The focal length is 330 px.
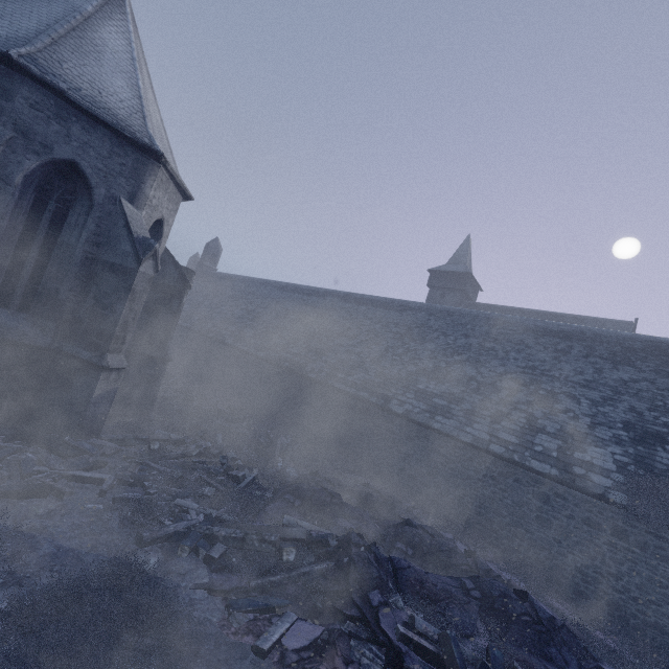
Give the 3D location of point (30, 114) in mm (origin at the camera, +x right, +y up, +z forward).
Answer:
(-6064, 4394, 6680)

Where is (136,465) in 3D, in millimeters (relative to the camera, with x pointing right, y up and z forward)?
(-4756, -3150, 8031)

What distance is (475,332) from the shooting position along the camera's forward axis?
16953 millimetres

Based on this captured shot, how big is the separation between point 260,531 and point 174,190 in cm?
953

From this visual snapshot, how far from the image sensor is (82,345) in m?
7.89

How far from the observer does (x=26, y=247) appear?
24.4 ft

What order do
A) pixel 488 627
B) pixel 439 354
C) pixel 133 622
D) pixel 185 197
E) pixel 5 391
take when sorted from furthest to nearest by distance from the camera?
pixel 439 354, pixel 185 197, pixel 5 391, pixel 488 627, pixel 133 622

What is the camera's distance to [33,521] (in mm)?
5441

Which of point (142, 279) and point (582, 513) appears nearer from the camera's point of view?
point (142, 279)

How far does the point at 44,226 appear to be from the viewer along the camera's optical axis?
24.9 ft

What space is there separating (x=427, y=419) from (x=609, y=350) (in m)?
8.43

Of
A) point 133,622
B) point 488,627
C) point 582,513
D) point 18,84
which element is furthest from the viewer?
point 582,513

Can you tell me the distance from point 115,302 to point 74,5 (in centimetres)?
733

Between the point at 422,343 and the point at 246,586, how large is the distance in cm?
1338

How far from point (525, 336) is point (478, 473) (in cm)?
797

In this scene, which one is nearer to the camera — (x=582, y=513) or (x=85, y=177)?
(x=85, y=177)

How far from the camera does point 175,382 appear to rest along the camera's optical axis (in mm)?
17422

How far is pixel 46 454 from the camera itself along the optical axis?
7.18 m

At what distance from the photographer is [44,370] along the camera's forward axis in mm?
7762

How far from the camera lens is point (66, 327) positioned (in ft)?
26.2

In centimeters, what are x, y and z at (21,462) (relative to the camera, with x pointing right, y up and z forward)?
(-630, -258, 673)

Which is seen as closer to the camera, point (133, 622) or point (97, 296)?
point (133, 622)

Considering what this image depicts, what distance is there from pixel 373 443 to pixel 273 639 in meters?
9.17
